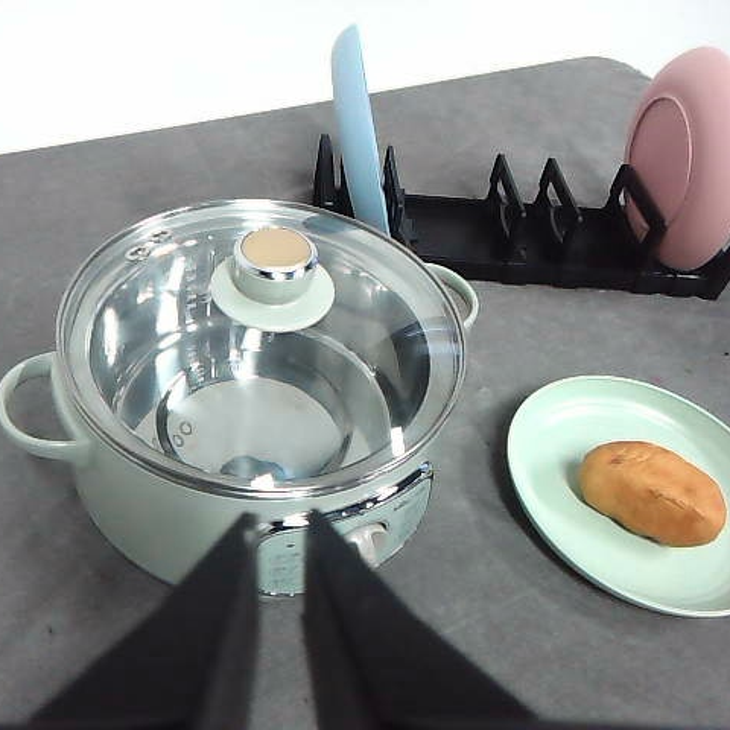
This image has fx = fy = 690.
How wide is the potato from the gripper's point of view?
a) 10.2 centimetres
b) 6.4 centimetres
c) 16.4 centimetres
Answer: b)
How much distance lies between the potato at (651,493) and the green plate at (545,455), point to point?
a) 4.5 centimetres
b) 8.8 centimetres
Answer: b)
